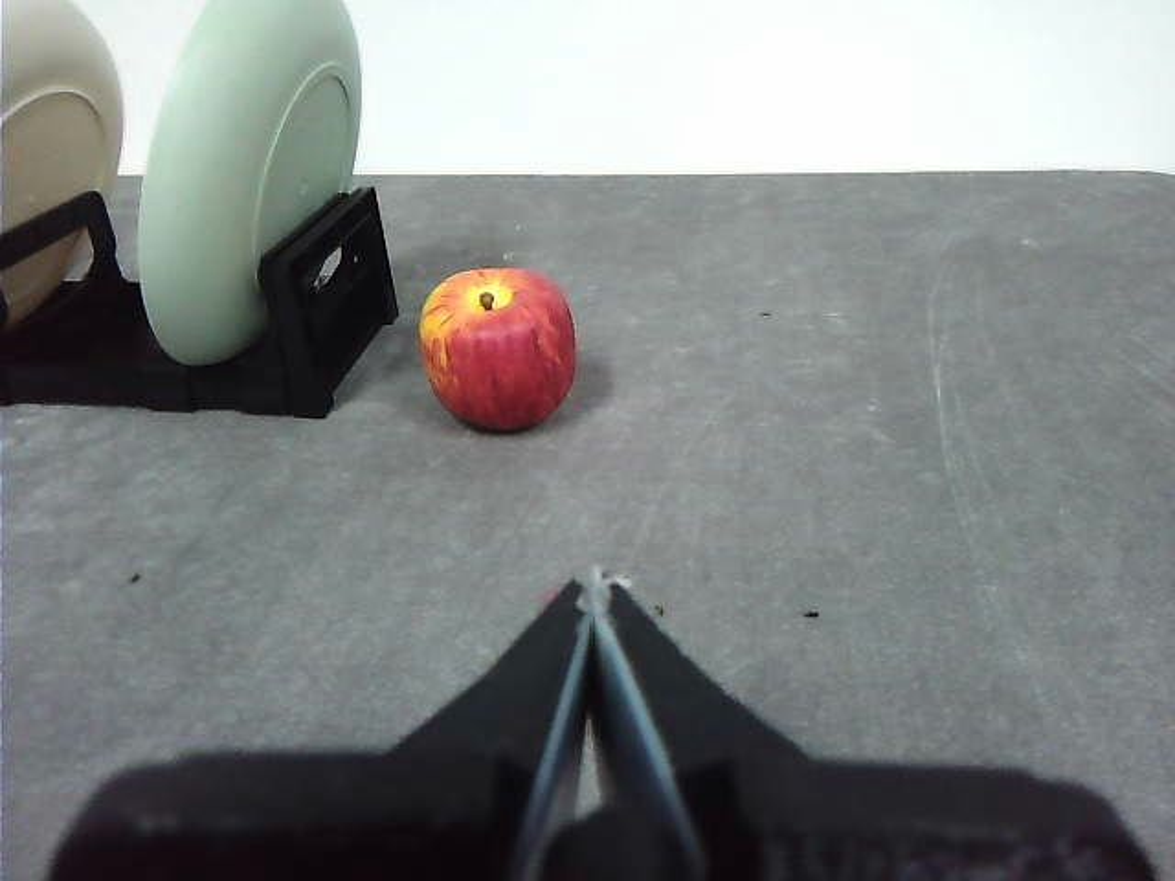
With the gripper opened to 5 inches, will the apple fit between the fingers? Yes
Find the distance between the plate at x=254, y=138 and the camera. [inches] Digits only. 13.0
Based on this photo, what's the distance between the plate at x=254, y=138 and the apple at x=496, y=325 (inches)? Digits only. 4.7
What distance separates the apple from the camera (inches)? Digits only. 13.8
